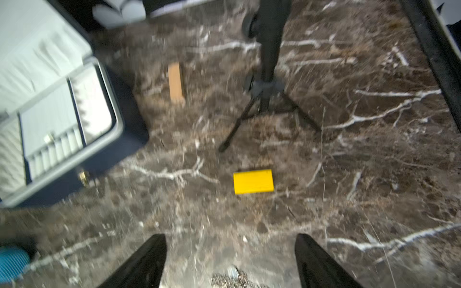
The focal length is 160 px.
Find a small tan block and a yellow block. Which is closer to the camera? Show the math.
Small tan block: at (175, 74), depth ≈ 32.0 cm
Yellow block: at (253, 181), depth ≈ 24.6 cm
Comparison: 24.6 < 32.0
Closer: yellow block
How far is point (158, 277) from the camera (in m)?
0.085
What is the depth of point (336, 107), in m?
0.265
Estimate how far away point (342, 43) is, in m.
0.290
